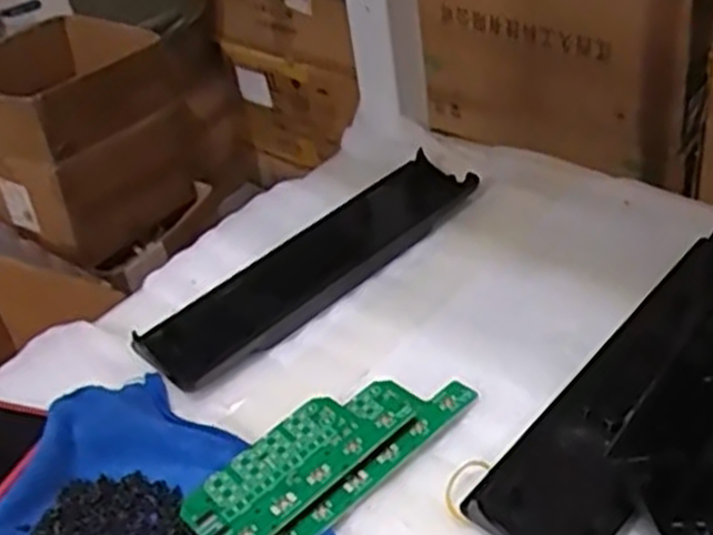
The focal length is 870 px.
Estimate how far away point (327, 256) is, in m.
0.554
